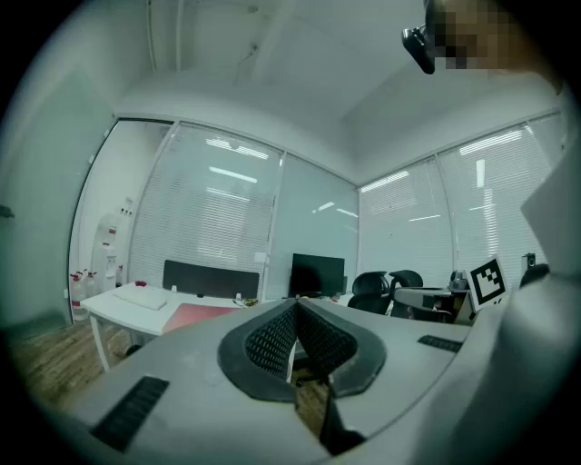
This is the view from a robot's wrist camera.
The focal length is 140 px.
The camera is separated from the spot at pixel (388, 278) by 1.34m.
As the crow flies, the pink strip at (195, 316) to the spot at pixel (388, 278) is 1.80m.
Along the camera's viewing axis, the pink strip at (195, 316) is 0.61m out.
